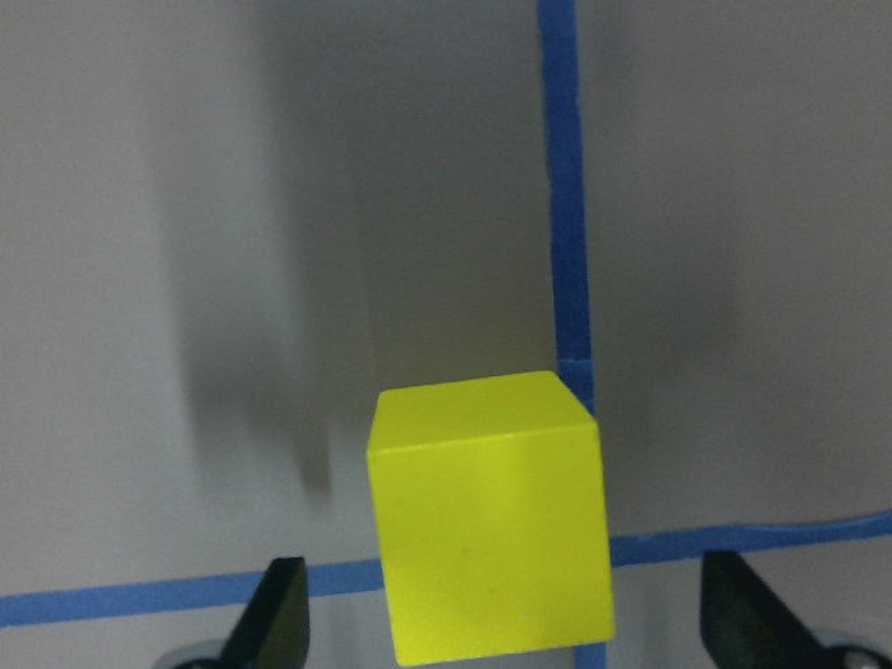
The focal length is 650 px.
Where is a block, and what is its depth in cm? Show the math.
Location: (488, 480)
Endpoints: (377, 530), (604, 502)
Span in pixels = √((604 − 377)² + (530 − 502)²) = 229 px
Real span ≈ 4.9 cm
Distance from the camera = focal length × real span ÷ span in pixels = 650 × 4.9 ÷ 229 = 13.9 cm
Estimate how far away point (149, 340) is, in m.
0.179
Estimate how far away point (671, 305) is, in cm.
18.4
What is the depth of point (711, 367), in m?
0.188
